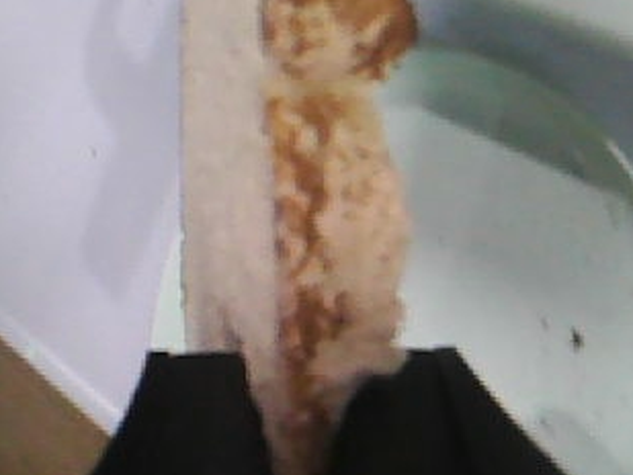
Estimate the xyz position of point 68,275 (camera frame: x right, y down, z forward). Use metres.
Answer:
(-0.102, 0.016, 0.417)

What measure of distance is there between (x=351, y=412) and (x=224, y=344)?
0.097ft

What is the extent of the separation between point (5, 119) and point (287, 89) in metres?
0.38

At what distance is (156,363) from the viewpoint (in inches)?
4.43

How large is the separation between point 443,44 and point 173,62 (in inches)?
5.01

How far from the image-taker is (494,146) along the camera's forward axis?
0.985 feet

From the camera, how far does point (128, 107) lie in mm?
405

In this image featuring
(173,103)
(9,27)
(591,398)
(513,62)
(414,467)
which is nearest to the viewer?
(414,467)

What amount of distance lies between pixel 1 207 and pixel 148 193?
0.302ft

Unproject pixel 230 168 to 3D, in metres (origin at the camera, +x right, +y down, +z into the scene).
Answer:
(-0.010, -0.008, 0.122)

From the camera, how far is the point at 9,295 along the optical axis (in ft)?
1.44

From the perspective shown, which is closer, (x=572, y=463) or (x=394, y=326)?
(x=394, y=326)

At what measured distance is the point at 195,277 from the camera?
0.501ft

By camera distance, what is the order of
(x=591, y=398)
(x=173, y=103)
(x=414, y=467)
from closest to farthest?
(x=414, y=467) → (x=591, y=398) → (x=173, y=103)

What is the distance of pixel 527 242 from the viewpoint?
11.49 inches

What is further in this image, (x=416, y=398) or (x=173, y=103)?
(x=173, y=103)

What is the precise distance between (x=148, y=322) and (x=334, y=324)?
11.57 inches

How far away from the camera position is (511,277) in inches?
11.58

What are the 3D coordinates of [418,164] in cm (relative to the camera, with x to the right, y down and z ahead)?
(3.2, -2.3, 31.5)

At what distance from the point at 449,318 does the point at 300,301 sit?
0.687 feet

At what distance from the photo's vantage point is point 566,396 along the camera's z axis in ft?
0.92

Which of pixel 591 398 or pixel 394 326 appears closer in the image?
pixel 394 326

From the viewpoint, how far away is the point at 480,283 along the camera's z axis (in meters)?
0.30
